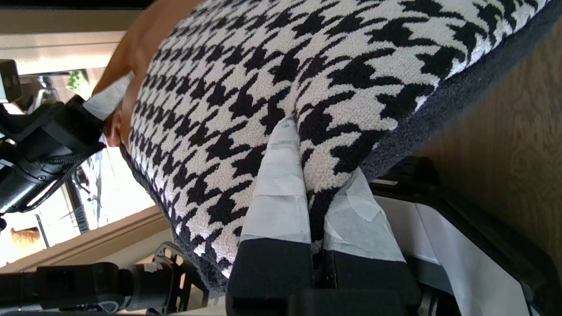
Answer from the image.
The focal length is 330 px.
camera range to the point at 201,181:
16.4 centimeters
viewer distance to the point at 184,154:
18.6 centimeters
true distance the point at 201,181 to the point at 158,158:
6.3 centimeters
